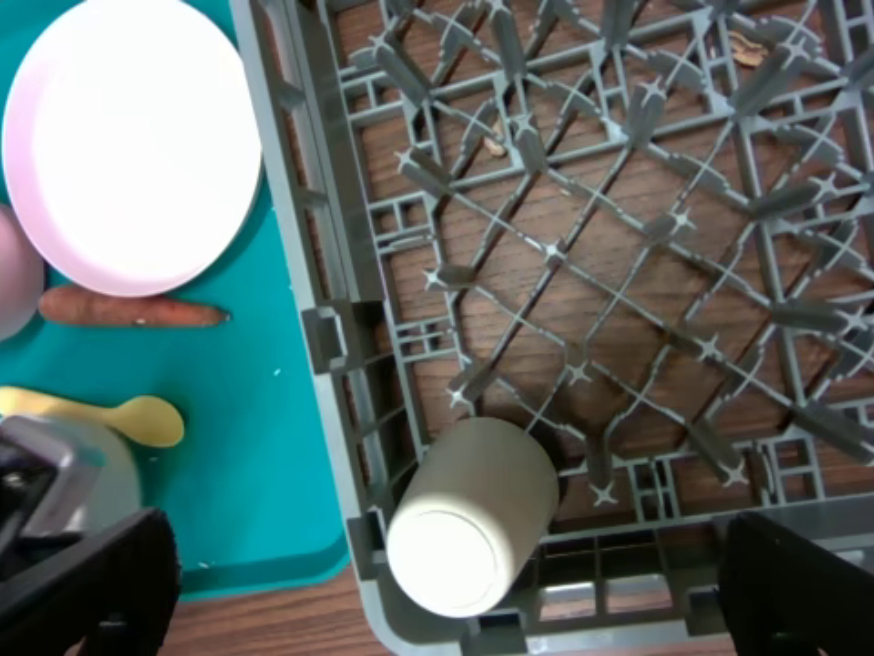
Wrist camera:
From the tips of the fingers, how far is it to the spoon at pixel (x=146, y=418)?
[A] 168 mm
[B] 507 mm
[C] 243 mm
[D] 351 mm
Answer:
[D]
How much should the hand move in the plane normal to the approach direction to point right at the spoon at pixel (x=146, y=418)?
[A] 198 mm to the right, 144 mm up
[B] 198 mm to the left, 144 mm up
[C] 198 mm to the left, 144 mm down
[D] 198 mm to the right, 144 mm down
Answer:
[C]
